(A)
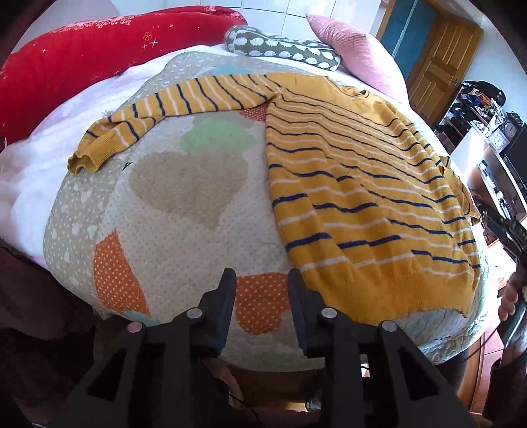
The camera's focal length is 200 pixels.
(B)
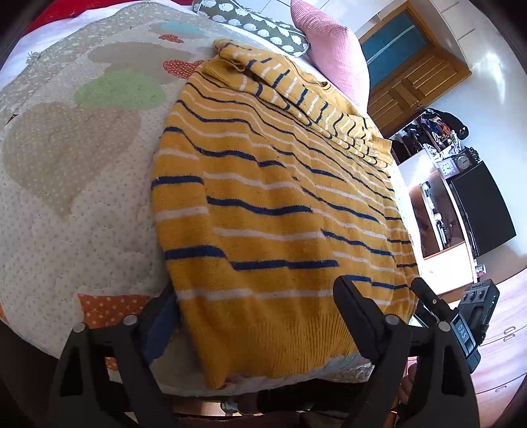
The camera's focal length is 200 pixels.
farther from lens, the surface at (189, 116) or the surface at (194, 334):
the surface at (189, 116)
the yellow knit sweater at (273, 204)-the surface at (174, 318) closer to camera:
the surface at (174, 318)
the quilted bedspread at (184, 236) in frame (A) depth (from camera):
161 mm
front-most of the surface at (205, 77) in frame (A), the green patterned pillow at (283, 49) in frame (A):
the surface at (205, 77) in frame (A)
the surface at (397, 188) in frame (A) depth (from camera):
232 mm
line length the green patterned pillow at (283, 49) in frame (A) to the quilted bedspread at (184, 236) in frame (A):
671 mm
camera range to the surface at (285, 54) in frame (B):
468 mm
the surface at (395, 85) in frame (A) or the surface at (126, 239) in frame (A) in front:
the surface at (126, 239) in frame (A)
